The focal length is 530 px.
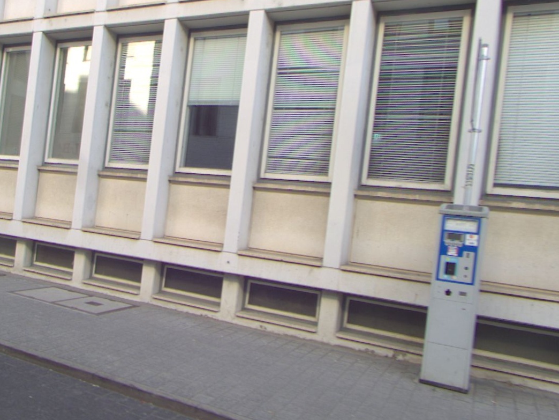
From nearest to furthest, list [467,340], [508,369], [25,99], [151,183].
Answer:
1. [467,340]
2. [508,369]
3. [151,183]
4. [25,99]

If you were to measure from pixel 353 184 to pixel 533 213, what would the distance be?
5.90ft

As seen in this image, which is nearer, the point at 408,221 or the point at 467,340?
the point at 467,340

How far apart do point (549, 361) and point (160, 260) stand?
4530mm

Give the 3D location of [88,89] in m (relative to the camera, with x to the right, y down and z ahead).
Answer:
(-2.89, -1.76, 7.73)

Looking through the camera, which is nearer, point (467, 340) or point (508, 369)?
point (467, 340)

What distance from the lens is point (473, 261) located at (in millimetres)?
5231

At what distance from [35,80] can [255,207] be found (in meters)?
4.36

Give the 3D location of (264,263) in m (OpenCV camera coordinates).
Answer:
(-0.20, 0.63, 6.57)

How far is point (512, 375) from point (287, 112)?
380 cm

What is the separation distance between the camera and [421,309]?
620 centimetres

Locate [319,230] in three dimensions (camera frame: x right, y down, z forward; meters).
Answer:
(0.47, 0.25, 6.60)

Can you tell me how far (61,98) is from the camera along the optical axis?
334 inches

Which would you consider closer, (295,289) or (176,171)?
(295,289)

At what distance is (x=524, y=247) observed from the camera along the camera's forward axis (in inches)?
232

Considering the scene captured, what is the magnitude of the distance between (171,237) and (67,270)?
2.05 meters

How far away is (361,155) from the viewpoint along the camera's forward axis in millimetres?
6532

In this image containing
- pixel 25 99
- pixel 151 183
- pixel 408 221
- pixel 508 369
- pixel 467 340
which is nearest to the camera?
pixel 467 340

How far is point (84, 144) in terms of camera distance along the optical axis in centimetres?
769

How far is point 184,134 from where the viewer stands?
294 inches

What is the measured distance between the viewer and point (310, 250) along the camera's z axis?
6.63m

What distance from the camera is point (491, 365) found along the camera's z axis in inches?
233

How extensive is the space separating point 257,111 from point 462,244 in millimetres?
2956
